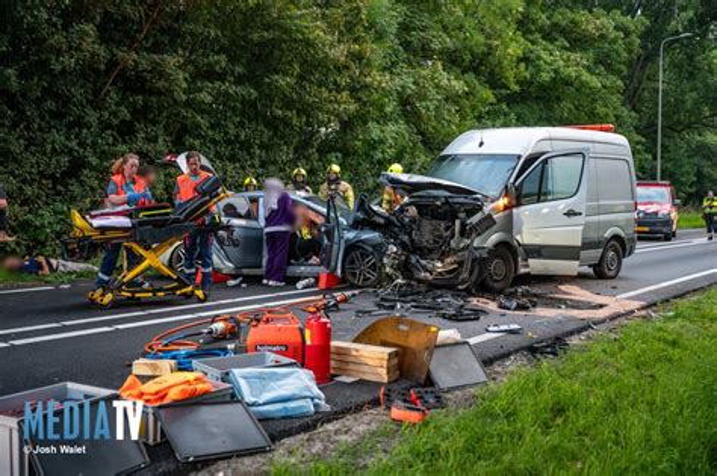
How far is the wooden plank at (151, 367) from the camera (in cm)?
525.4
